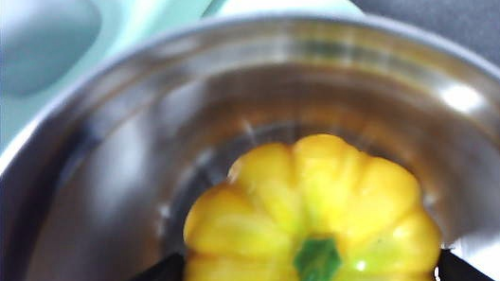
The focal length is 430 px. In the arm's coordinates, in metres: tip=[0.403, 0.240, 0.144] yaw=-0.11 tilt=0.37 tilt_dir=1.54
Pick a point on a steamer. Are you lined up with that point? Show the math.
Steamer: at (312, 33)
Spot straight below the gripper: (312, 266)
Gap right in the picture ~ -0.001 m
Gap up in the picture ~ 0.059 m
Picture right, in the arm's axes = (cos(yaw), sin(yaw)) = (cos(-0.11), sin(-0.11)) = (0.994, -0.110)
Picture up, in the arm's axes = (-sin(yaw), cos(yaw)) = (0.110, 0.994)
Move = gap right * picture right + gap up * picture up = -0.001 * (0.994, -0.110) + 0.059 * (0.110, 0.994) = (0.005, 0.059) m
Target = tip + move = (0.403, 0.240) + (0.005, 0.059) = (0.408, 0.299) m
Length of the move = sqrt(0.005**2 + 0.059**2) = 0.059 m
Lined up (within 0.02 m)? 0.059 >= 0.02, so no
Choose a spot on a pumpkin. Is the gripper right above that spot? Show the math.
Pumpkin: at (312, 213)
Spot straight below the gripper: (312, 266)
Gap right in the picture ~ 0.000 m
Gap up in the picture ~ 0.017 m
Picture right, in the arm's axes = (cos(yaw), sin(yaw)) = (cos(-0.11), sin(-0.11)) = (0.994, -0.110)
Picture up, in the arm's axes = (-sin(yaw), cos(yaw)) = (0.110, 0.994)
Move = gap right * picture right + gap up * picture up = 0.000 * (0.994, -0.110) + 0.017 * (0.110, 0.994) = (0.002, 0.017) m
Target = tip + move = (0.403, 0.240) + (0.002, 0.017) = (0.405, 0.257) m
Length of the move = sqrt(0.002**2 + 0.017**2) = 0.017 m
Lined up (within 0.02 m)? 0.017 < 0.02, so yes
